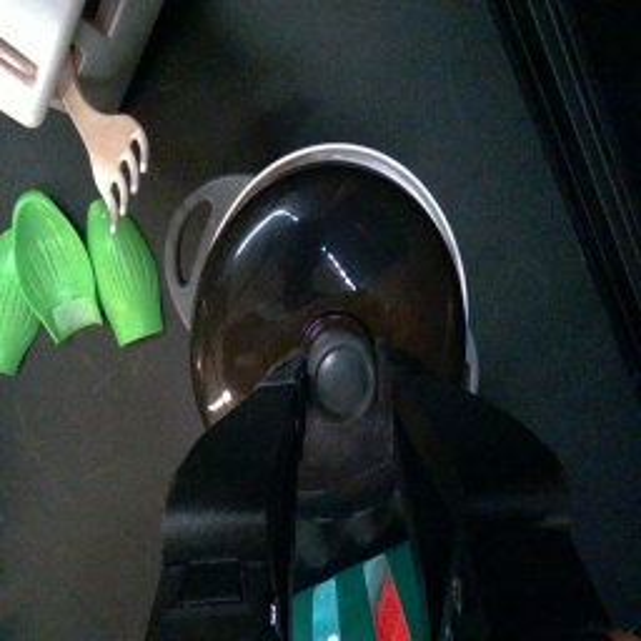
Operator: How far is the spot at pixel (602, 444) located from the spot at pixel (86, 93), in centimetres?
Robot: The distance is about 32.1 cm.
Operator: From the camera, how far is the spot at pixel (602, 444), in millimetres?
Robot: Its depth is about 257 mm.
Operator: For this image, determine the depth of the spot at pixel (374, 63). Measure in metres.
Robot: About 0.198 m.
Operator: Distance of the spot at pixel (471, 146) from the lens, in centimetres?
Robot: Roughly 21.2 cm.
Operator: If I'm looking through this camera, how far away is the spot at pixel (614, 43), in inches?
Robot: Around 7.1 in.
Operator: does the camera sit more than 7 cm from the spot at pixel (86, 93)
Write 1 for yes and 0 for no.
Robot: 1
